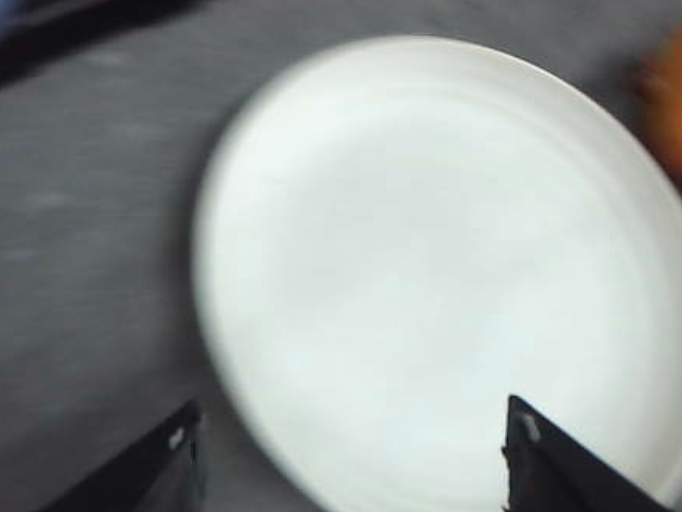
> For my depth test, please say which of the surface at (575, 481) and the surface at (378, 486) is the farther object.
The surface at (378, 486) sits farther back.
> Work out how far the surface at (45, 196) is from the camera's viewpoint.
Maybe 26.7 cm.
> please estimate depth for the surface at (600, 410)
Looks like 28.5 cm.
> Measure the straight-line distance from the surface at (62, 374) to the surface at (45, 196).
I get 6.8 cm.
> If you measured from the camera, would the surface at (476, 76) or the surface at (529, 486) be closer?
The nearer one is the surface at (529, 486).
